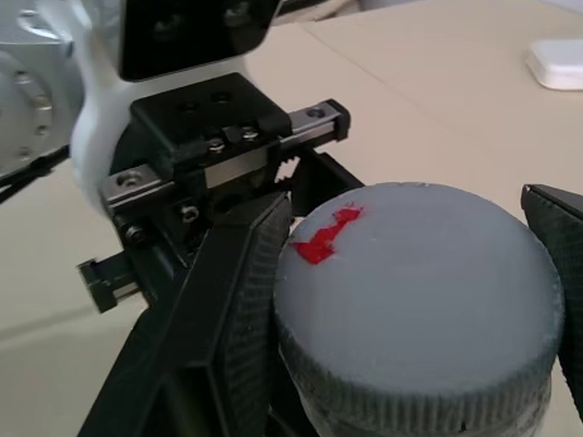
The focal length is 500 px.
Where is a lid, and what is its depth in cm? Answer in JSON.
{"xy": [420, 301], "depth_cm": 7.8}
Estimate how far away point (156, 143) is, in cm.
13.3
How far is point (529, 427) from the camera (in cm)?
8.1
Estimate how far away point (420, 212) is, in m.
0.095
